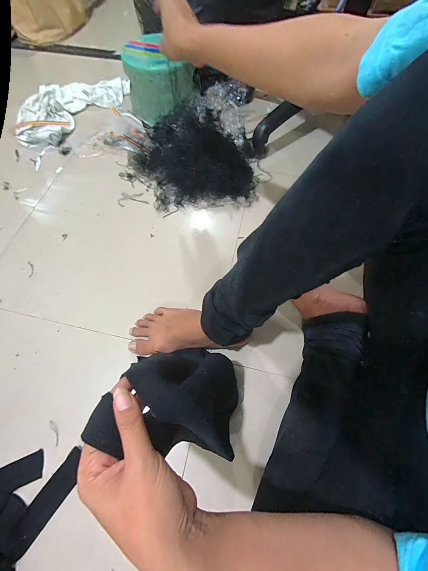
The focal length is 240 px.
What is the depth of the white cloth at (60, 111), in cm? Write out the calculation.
Edges: (17, 114), (122, 103)
Real size ≈ 37.1 cm
Size in the image = sqrt((122 - 17)^2 + (114 - 103)^2) = 106 px
Distance from the camera = focal length * real size / size in the image = 240 * 37.1 / 106 = 84.0 cm
